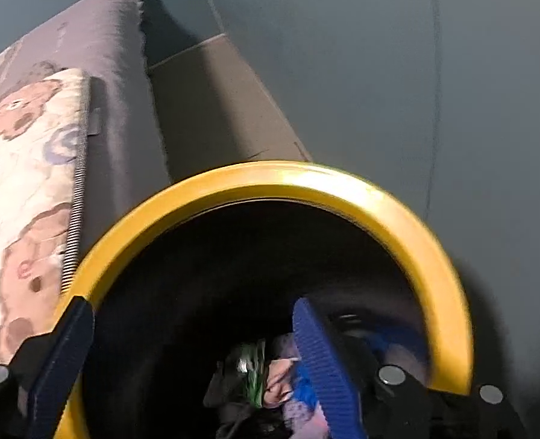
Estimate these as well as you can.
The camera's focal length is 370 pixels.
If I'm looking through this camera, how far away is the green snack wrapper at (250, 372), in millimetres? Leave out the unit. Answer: 382
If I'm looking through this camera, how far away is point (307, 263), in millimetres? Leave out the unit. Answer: 304
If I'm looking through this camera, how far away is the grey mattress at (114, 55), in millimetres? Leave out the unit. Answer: 750
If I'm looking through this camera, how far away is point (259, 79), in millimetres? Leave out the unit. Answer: 1284
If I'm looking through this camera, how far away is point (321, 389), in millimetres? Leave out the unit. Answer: 96
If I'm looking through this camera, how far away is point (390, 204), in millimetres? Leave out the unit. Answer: 227
